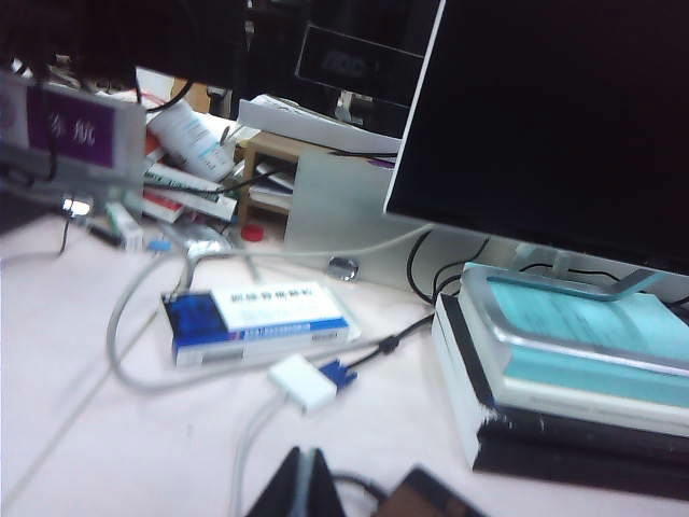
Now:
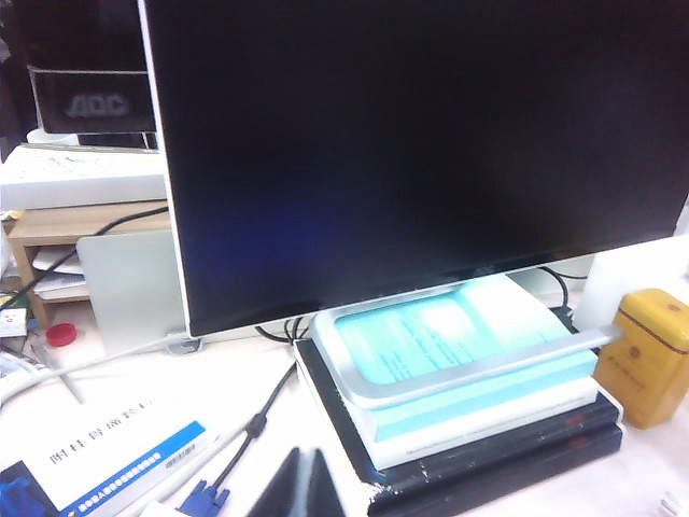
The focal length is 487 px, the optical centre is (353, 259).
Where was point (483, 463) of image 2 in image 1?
[602, 443]
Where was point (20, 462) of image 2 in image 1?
[210, 291]
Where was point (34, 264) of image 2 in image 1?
[257, 168]
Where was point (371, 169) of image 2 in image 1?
[586, 116]
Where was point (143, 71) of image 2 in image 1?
[388, 46]
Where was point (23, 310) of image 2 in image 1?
[234, 201]
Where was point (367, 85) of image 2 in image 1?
[609, 37]
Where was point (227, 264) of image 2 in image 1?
[437, 159]
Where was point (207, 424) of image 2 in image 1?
[350, 324]
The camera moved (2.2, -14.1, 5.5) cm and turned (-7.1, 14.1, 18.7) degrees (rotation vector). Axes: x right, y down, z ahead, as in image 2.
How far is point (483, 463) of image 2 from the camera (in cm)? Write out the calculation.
In image 1: (602, 443)
Lens distortion: small
Corrected for the turn = (602, 443) rotated by (7.1, -14.1, -18.7) degrees = (492, 304)
Disparity in y = 304 - 463 = -159 px
Pixels from centre = 304 - 259 = 45 px
Depth = (focal length · move down - pixels from centre · move ahead) / disparity = (487 · (-14.1) - 45 · 5.5) / (-159) = (-6866.7 - 247.5) / (-159) = -7114.2 / (-159) = 44.7 cm
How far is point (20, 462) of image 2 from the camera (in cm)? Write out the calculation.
In image 1: (210, 291)
Lens distortion: small
Corrected for the turn = (210, 291) rotated by (7.1, -14.1, -18.7) degrees = (81, 301)
Disparity in y = 301 - 462 = -161 px
Pixels from centre = 301 - 259 = 42 px
Depth = (focal length · move down - pixels from centre · move ahead) / disparity = (487 · (-14.1) - 42 · 5.5) / (-161) = (-6866.7 - 231) / (-161) = -7097.7 / (-161) = 44.1 cm
